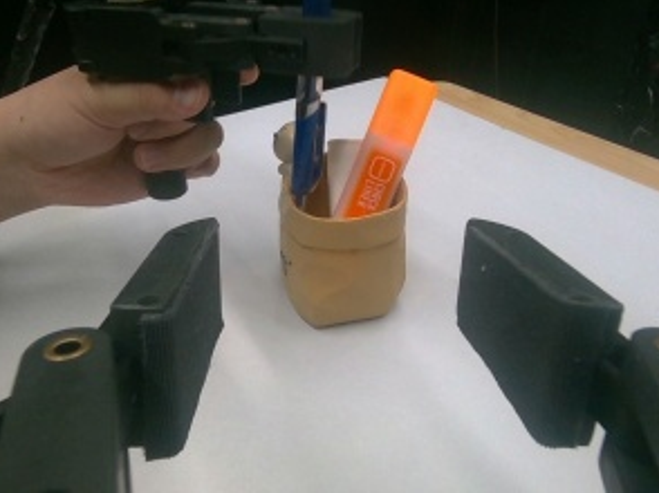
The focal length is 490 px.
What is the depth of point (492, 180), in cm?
41.4
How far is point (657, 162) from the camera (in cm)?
46.6
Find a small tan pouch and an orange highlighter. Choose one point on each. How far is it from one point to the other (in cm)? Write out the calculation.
Small tan pouch: pixel (341, 261), depth ≈ 25.0 cm
Orange highlighter: pixel (382, 146), depth ≈ 25.4 cm
Difference across the image ≈ 6.3 cm
Depth difference = 25.4 - 25.0 = 0.4 cm
Straight-line distance = √(difference across the image² + depth difference²) = √(6.3² + 0.4²) = 6.3 cm
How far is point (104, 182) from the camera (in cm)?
28.4
